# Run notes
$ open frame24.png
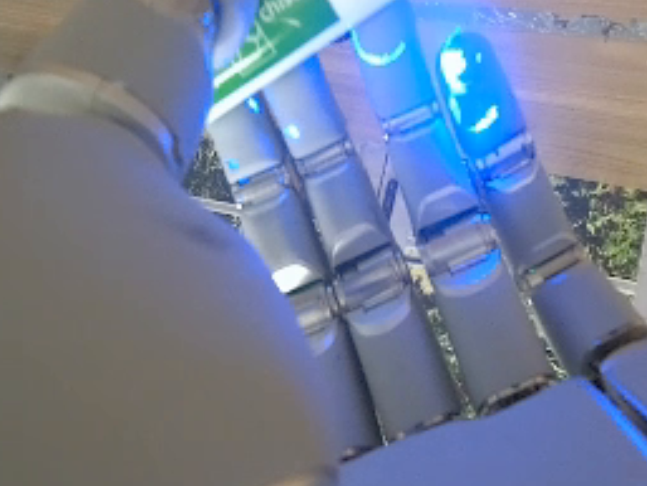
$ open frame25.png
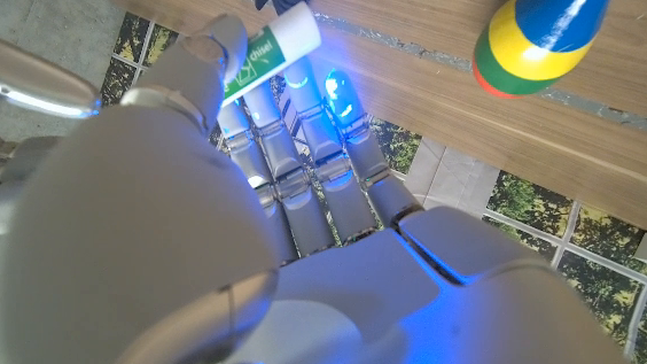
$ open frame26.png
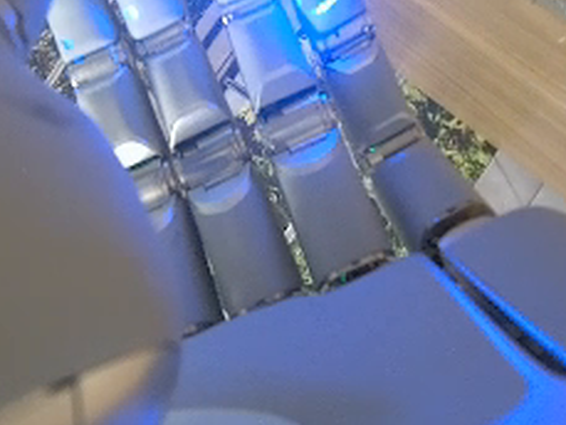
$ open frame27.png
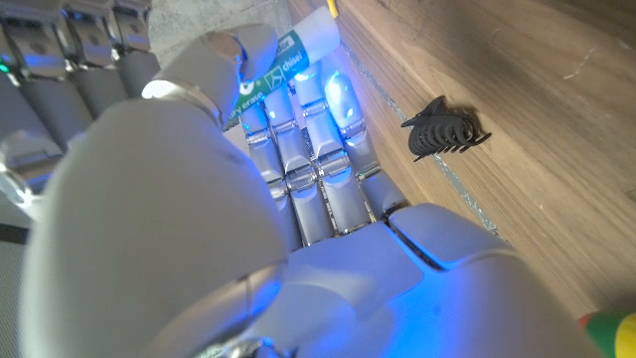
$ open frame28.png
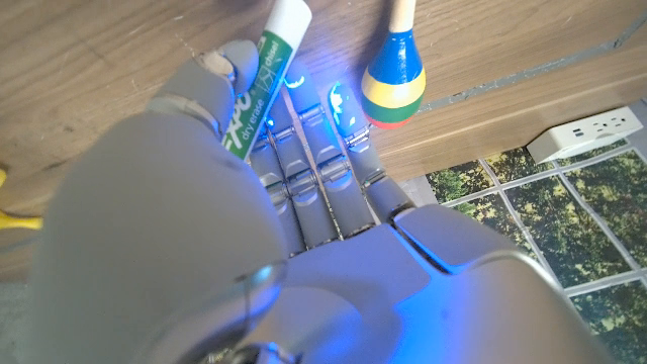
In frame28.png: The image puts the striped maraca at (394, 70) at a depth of 0.18 m.
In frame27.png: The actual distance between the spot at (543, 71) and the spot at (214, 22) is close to 0.84 m.
